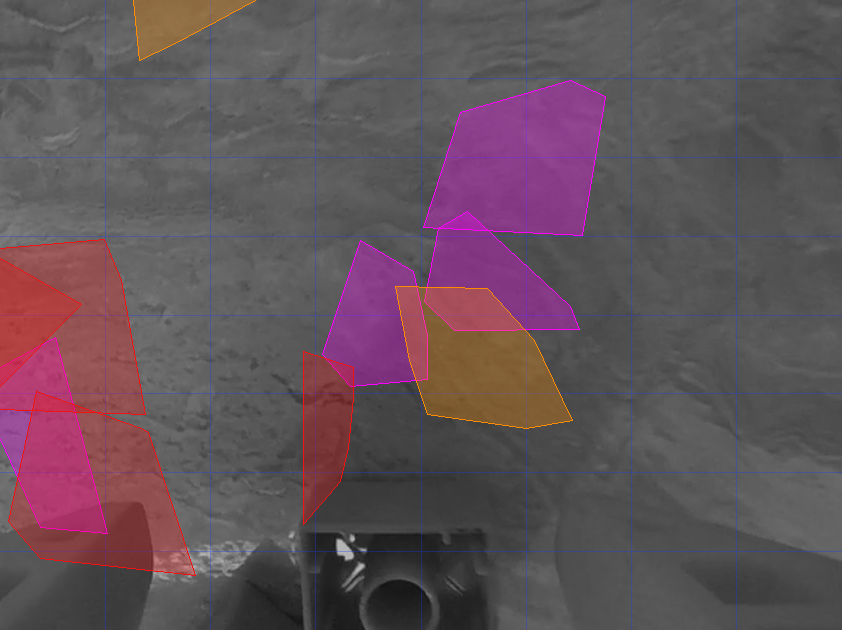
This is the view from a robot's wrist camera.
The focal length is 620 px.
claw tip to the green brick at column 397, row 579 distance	0.6 inches
